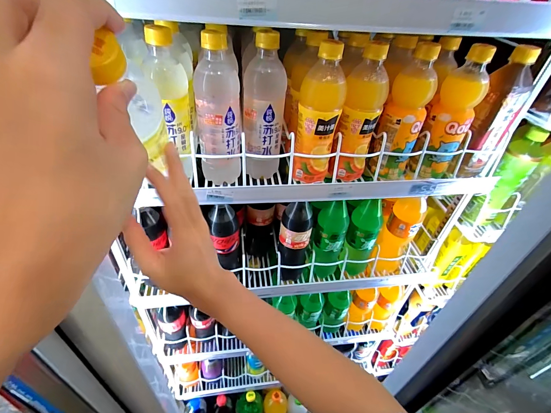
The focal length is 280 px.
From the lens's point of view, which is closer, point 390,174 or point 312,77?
point 312,77

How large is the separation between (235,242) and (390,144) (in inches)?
12.73

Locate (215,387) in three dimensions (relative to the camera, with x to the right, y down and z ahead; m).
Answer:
(-0.204, 0.618, 0.968)

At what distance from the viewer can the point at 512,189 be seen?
1.870ft

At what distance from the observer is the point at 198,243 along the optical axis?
28.8 cm

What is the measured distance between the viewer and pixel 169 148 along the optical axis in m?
0.273

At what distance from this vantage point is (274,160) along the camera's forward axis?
477 millimetres

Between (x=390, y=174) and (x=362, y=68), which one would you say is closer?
(x=362, y=68)

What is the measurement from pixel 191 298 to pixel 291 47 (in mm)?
417

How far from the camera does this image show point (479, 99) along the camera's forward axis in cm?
41.5

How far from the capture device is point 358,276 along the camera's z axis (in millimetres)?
674

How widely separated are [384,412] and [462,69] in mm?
457

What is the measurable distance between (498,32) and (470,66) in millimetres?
65

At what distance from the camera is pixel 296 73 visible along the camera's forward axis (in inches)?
17.28

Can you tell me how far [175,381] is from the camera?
3.149 ft

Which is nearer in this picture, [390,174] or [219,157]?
[219,157]

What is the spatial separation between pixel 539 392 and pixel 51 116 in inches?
48.66

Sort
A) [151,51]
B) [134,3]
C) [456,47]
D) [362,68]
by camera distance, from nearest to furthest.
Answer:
[134,3] < [151,51] < [362,68] < [456,47]

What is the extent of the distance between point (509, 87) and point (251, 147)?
38.4 cm

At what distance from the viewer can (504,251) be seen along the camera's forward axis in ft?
1.550

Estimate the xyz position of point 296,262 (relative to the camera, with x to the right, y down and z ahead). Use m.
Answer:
(0.045, 0.121, 0.611)

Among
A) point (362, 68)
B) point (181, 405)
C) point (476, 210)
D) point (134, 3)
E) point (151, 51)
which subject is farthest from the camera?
point (181, 405)

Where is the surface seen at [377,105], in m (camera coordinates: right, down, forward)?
(0.147, -0.146, 0.408)
